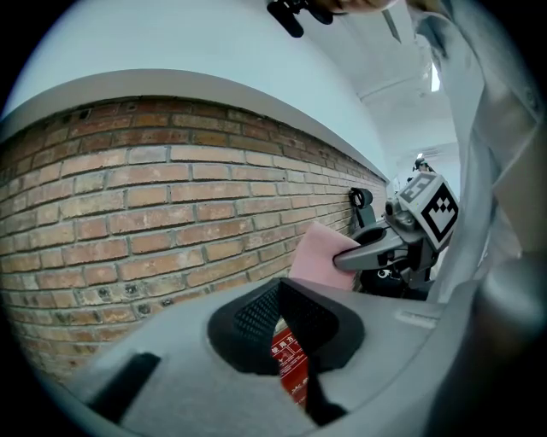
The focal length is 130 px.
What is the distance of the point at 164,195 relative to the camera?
275 mm

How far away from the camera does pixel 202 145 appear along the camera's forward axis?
0.33 meters

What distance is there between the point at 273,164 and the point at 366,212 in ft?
2.81

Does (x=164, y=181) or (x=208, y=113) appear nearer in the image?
(x=164, y=181)

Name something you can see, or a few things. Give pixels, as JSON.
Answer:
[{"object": "box", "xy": [290, 362]}]

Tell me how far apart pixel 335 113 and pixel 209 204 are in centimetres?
86.6

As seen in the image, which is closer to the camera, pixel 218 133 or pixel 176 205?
pixel 176 205

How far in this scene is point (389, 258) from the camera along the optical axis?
0.439ft

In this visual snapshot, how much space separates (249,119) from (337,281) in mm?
586

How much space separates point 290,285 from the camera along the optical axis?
0.09 metres

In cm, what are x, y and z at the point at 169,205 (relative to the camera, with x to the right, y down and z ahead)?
(-27.6, -3.2, 28.2)

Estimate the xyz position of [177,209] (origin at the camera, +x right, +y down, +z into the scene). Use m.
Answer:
(-0.260, -0.021, 0.294)

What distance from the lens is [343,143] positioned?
69.8 cm

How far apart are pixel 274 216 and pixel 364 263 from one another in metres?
0.36

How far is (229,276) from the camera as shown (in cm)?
37.2

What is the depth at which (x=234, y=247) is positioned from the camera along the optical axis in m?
0.39

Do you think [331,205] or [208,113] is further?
[331,205]

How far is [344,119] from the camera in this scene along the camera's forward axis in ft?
2.28
